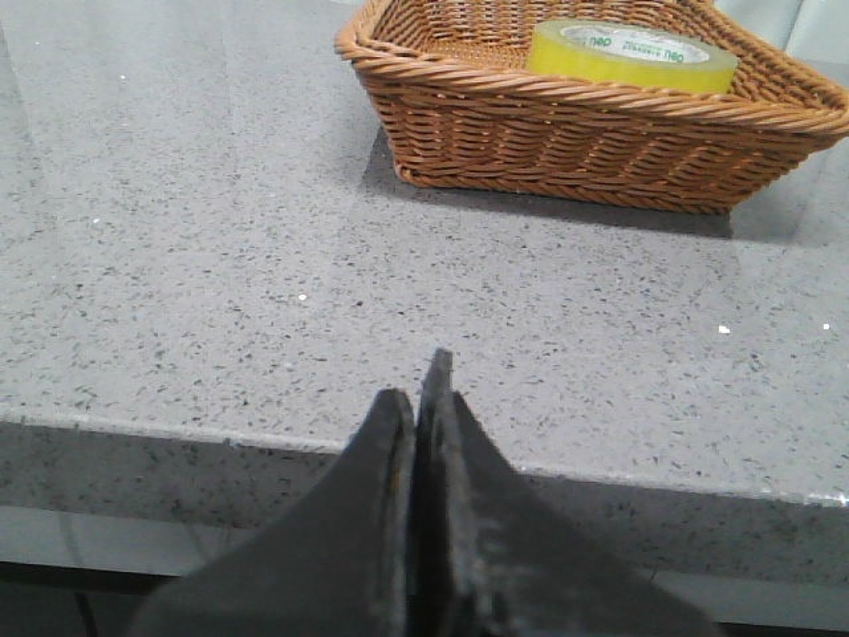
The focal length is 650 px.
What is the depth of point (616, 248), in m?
0.29
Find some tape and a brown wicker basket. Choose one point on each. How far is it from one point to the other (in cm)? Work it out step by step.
Tape: at (588, 49), depth ~ 32.7 cm
Brown wicker basket: at (472, 120), depth ~ 28.7 cm
Offset across the image ~ 7.5 cm
Depth offset = 32.7 - 28.7 = 4.0 cm
Total distance = sqrt(offset across the image**2 + depth offset**2) = sqrt(7.5**2 + 4.0**2) = 8.5 cm
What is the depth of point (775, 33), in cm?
71.3
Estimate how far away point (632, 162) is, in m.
0.30
